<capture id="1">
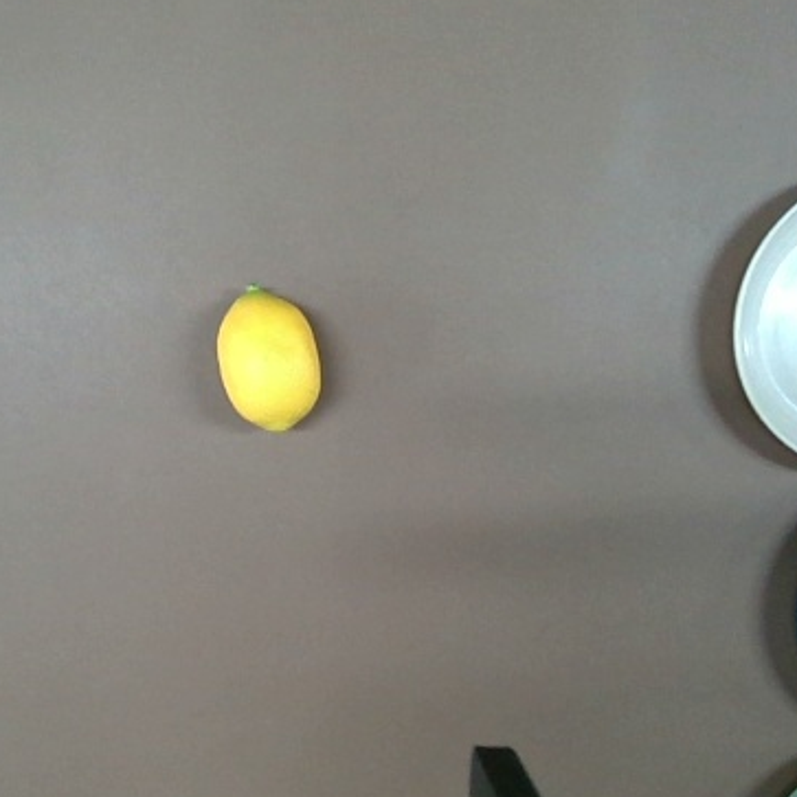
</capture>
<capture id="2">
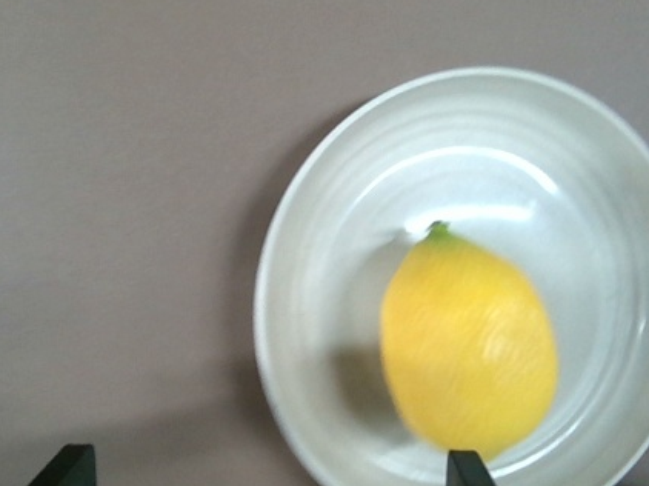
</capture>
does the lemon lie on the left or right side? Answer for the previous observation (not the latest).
left
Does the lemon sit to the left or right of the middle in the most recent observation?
right
